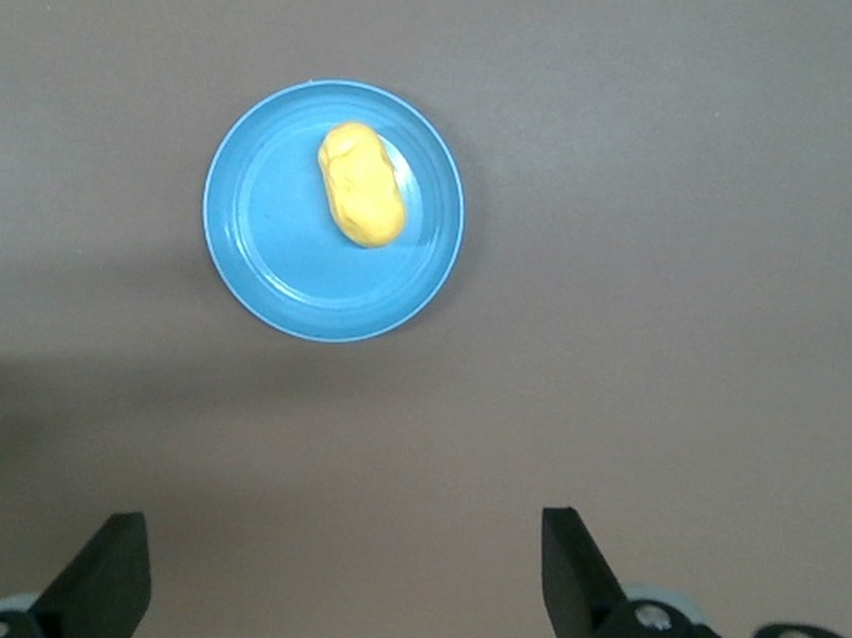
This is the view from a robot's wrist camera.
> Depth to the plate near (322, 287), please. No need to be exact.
I'd estimate 0.53 m.
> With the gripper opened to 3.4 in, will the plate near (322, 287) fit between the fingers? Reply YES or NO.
NO
